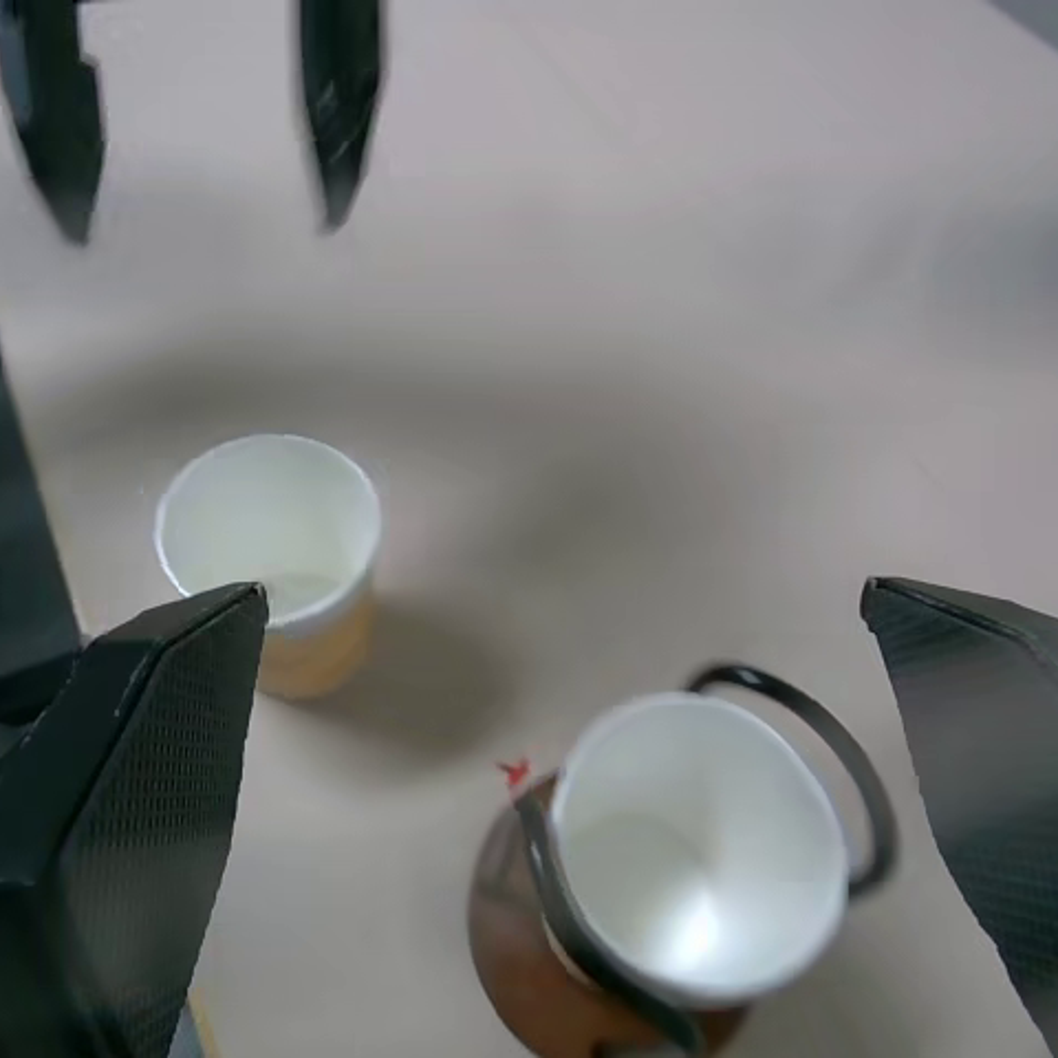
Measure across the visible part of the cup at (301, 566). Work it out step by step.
Real size ≈ 9.4 cm
Opposite edges: (206, 452), (367, 645)
Size in pixels = sqrt((367 - 206)^2 + (645 - 452)^2) = 251 px
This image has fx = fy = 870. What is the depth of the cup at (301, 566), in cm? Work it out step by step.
Distance from the camera = focal length * real size / size in pixels = 870 * 9.4 / 251 = 32.6 cm
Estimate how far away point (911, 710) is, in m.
0.092
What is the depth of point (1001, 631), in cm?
7.8
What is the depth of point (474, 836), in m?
0.317
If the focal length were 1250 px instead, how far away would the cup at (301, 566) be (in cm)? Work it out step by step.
Distance from the camera = focal length * real size / size in pixels = 1250 * 9.4 / 251 = 46.8 cm
